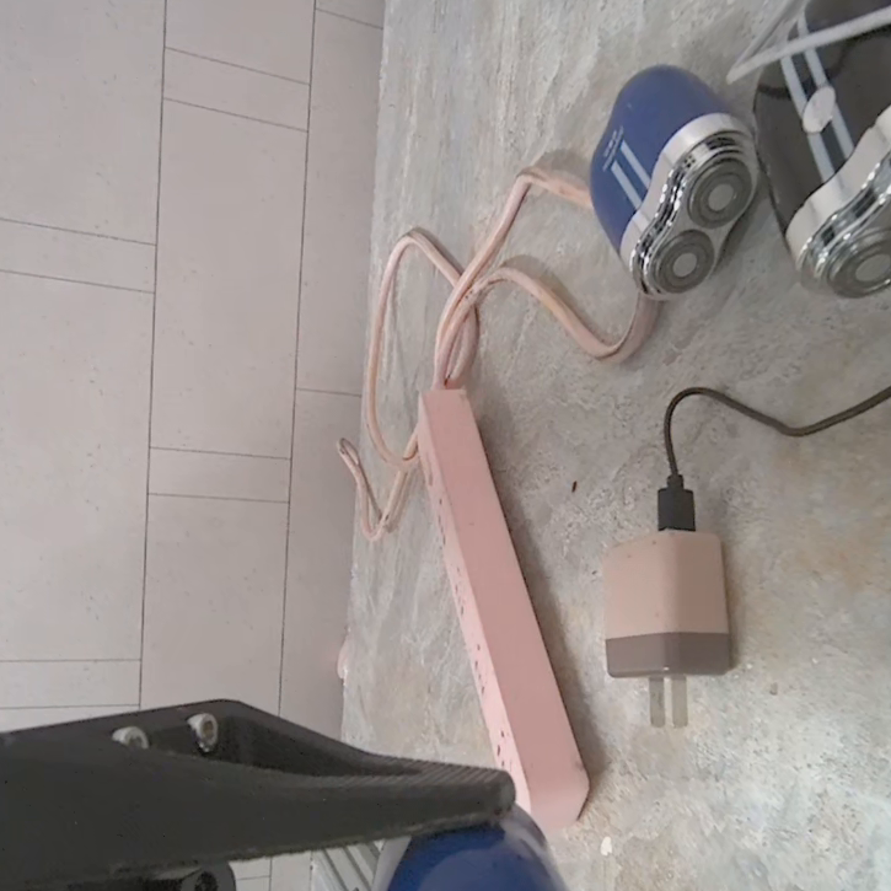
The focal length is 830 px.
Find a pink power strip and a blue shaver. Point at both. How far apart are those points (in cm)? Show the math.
Pink power strip: at (520, 693), depth ≈ 36.6 cm
Blue shaver: at (676, 181), depth ≈ 26.2 cm
Difference across the image ≈ 17.5 cm
Depth difference = 36.6 − 26.2 = 10.4 cm
Distance = √(difference across the image² + depth difference²) = √(17.5² + 10.4²) = 20.4 cm
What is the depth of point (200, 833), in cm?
13.1
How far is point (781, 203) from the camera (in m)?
0.22
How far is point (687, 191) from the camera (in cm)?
26.2
